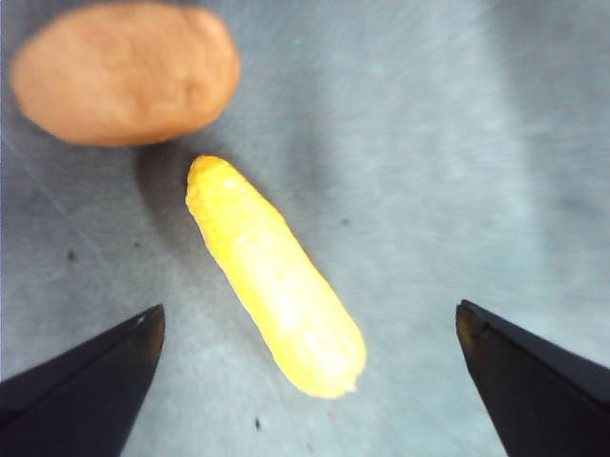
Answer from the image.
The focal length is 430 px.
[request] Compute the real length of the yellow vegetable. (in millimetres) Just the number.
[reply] 138
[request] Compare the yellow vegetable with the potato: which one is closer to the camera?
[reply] potato
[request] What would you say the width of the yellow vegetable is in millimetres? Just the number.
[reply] 39
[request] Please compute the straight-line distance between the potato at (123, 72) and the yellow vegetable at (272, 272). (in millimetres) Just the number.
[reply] 104
